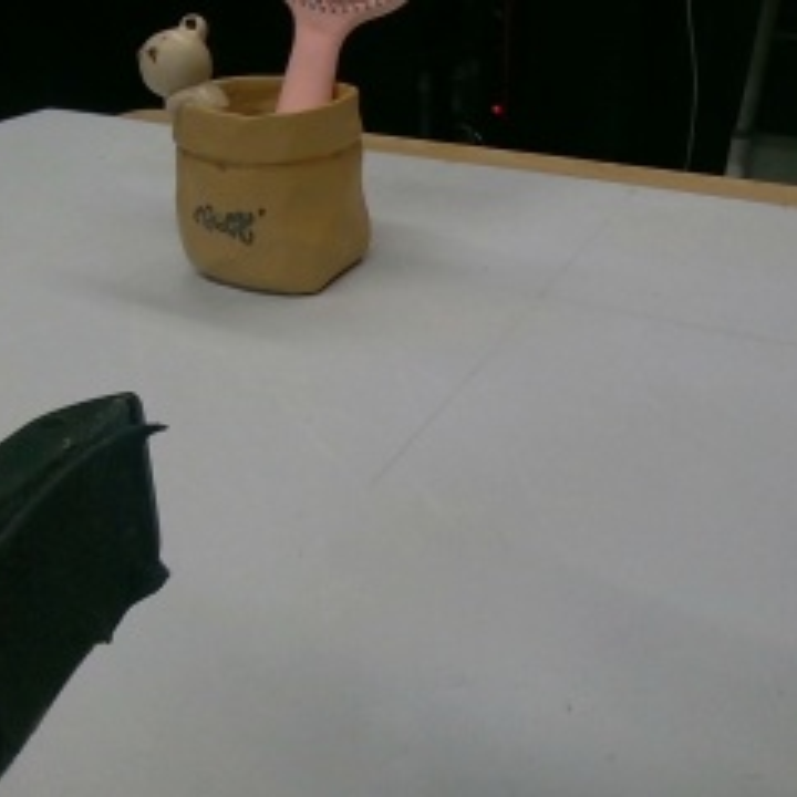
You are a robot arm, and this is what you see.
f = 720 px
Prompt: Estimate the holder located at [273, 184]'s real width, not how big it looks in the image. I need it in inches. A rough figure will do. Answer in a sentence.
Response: It's about 3 in across.

